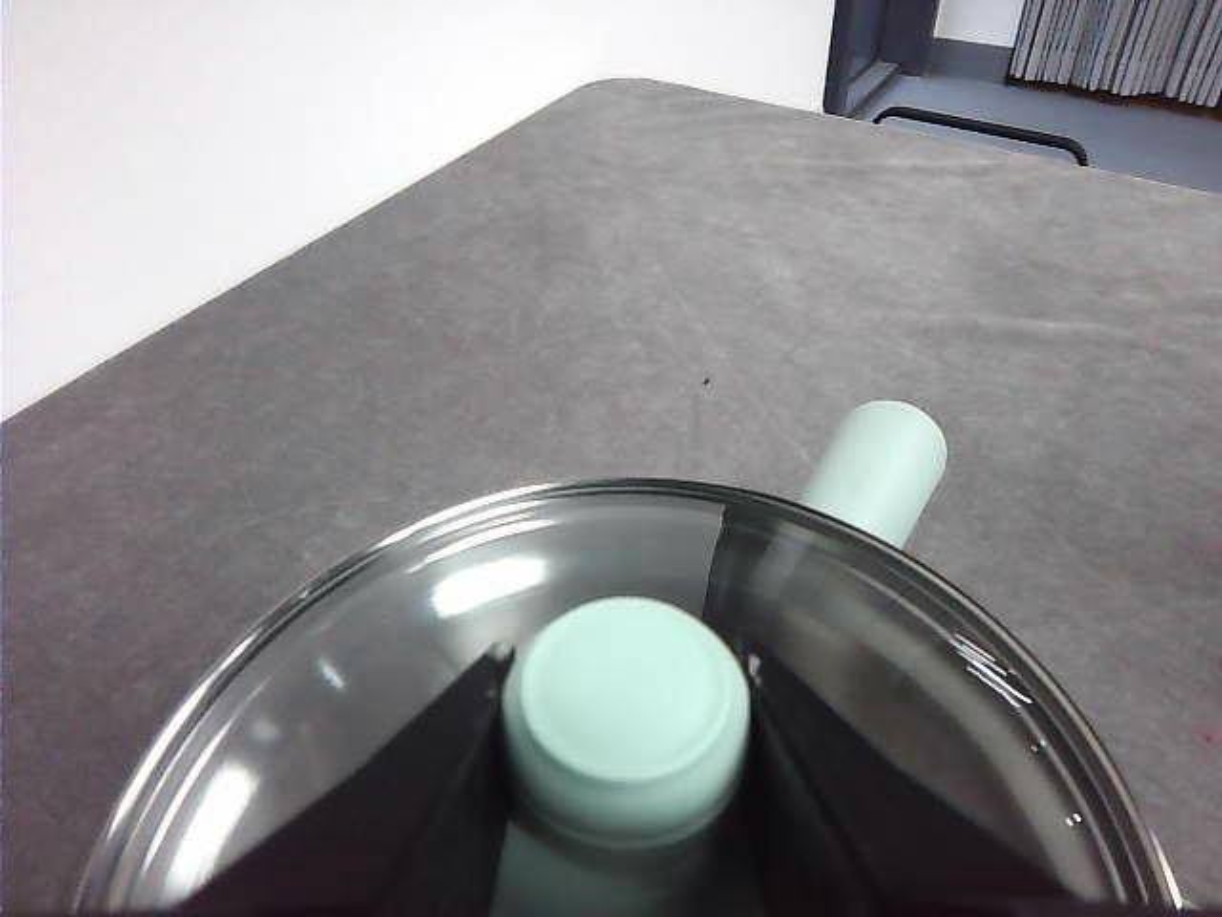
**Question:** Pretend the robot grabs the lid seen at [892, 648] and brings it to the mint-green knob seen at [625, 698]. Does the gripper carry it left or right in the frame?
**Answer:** left

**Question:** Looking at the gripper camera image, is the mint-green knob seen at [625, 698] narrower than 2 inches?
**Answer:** yep

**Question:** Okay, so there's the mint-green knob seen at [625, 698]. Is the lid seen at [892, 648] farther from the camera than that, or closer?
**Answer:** farther

